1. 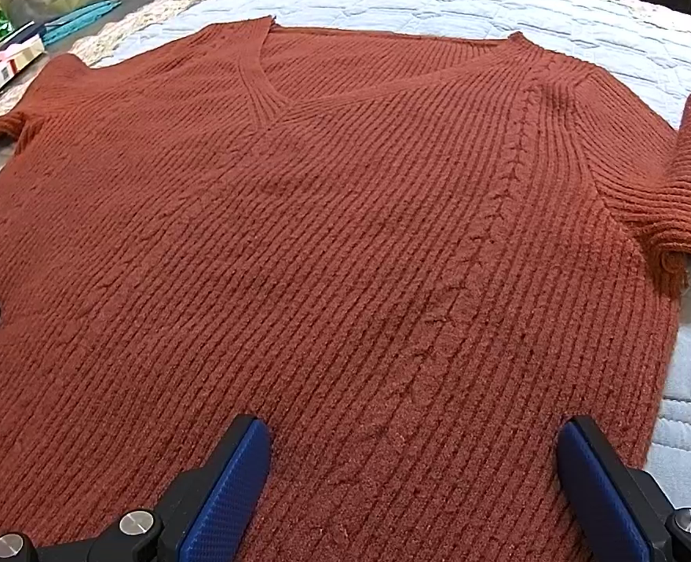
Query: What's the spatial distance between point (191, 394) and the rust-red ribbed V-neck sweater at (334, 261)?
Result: 61 mm
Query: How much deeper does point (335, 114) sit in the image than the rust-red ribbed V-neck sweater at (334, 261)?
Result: 71 mm
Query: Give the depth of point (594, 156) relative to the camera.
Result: 177 mm
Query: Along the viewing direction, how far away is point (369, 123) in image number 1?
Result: 214 mm
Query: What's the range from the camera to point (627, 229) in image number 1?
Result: 143 mm
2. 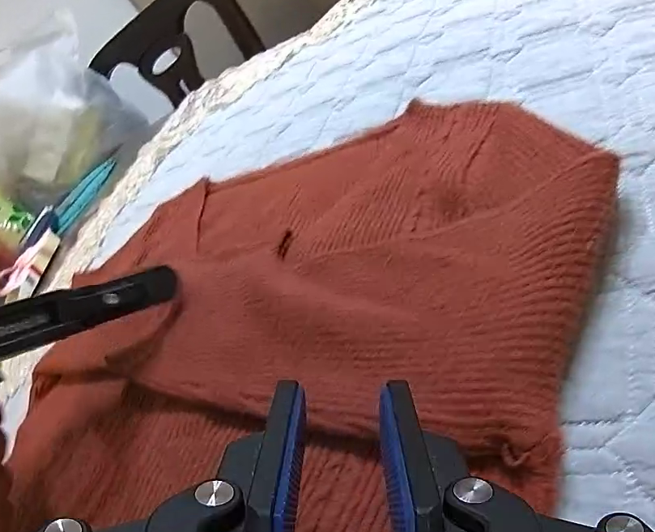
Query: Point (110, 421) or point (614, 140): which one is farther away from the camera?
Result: point (110, 421)
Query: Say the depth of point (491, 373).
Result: 131 mm
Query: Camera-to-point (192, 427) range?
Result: 201 mm
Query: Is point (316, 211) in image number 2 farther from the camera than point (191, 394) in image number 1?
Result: yes
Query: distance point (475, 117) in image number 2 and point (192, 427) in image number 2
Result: 194 mm
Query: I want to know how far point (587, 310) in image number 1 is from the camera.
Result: 129 mm
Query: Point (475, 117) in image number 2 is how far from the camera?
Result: 227 mm
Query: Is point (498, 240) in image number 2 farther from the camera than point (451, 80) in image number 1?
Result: no
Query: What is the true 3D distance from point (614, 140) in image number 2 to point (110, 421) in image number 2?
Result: 279 mm
